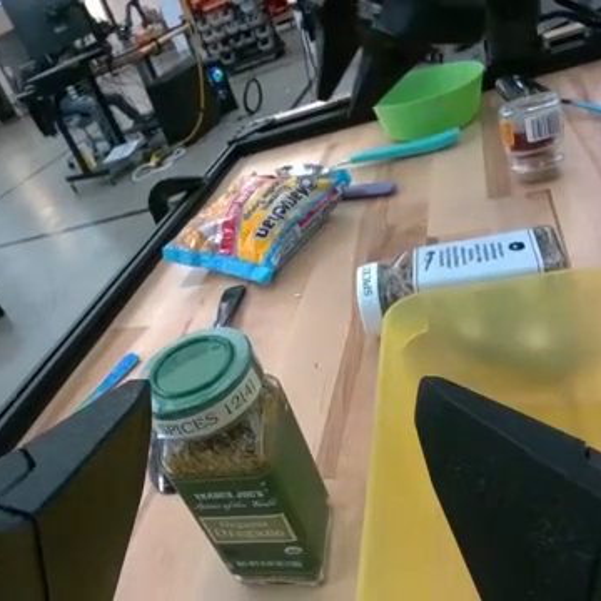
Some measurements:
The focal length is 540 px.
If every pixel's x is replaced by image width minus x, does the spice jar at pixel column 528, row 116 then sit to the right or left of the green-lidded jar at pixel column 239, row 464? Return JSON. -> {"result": "left"}
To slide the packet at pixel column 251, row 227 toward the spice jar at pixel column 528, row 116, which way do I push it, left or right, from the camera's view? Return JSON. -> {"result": "right"}
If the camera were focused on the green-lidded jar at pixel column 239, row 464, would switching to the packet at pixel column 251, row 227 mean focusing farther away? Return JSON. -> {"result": "yes"}
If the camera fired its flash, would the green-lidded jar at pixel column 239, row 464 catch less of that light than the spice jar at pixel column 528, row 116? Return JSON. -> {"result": "no"}
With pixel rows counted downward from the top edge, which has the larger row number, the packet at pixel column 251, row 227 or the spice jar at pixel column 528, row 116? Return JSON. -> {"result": "the packet"}
